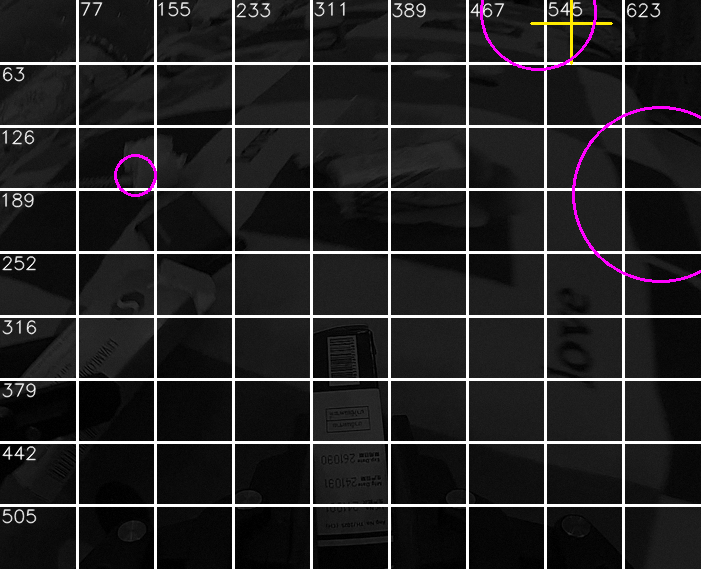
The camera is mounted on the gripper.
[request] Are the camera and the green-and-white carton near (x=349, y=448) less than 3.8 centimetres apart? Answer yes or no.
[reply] no
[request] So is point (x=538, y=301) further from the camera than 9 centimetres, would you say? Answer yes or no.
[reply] yes
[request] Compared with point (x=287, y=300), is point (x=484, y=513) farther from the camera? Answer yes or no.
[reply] no
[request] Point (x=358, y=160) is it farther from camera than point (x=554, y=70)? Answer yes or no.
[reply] no
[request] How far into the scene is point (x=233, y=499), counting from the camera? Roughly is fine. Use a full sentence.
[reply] The scene depth at point (x=233, y=499) is 7 centimetres.
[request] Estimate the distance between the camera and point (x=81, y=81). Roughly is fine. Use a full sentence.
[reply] Along the camera's viewing axis, point (x=81, y=81) is 77 centimetres out.
